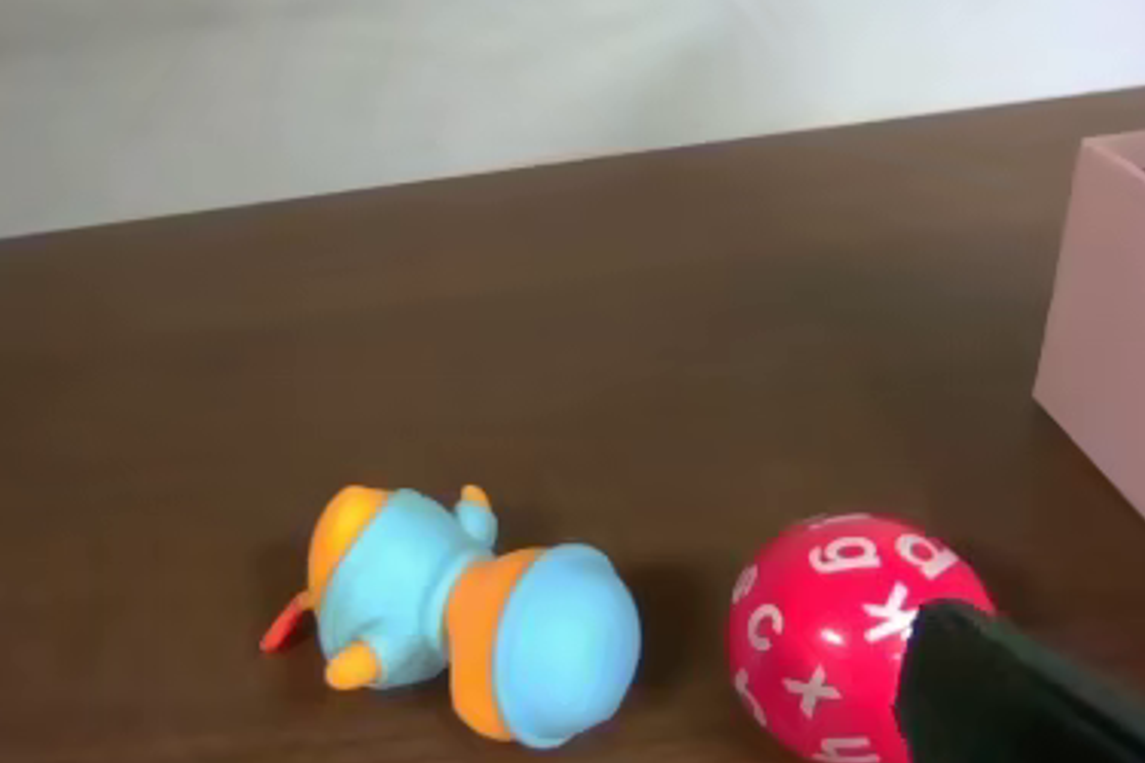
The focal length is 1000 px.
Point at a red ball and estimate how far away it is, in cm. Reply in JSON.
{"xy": [835, 590], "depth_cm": 23.2}
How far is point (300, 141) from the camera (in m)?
0.62
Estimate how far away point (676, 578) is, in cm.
32.0
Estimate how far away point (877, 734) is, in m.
0.23
